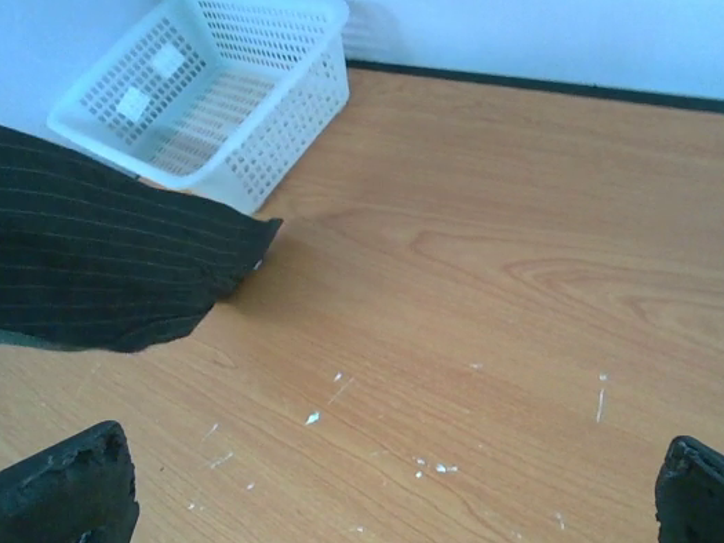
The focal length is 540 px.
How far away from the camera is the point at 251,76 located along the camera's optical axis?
2.433 feet

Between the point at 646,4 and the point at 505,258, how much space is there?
0.774ft

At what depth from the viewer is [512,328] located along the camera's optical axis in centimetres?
41.2

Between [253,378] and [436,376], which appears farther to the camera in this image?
[253,378]

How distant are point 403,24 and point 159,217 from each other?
358 mm

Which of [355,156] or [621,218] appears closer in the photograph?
[621,218]

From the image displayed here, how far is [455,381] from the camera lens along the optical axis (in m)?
0.408

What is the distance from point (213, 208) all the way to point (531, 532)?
13.40 inches

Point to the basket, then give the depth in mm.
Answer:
(211, 91), 760 mm

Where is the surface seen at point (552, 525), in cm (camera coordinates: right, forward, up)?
(12.0, 33.4, -16.1)

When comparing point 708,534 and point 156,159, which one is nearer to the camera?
point 708,534

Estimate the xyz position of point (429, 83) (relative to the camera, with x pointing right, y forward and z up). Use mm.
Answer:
(76, 597, 210)

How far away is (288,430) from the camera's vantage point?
441mm

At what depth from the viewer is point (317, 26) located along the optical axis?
2.013 ft

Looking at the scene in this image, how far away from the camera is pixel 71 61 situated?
69.4 centimetres

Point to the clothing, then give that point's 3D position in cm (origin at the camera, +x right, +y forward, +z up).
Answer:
(73, 257), at (-17.2, 33.0, 0.9)

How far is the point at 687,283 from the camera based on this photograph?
377mm

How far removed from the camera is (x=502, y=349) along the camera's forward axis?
16.00 inches

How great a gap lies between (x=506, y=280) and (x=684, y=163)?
17.5 cm
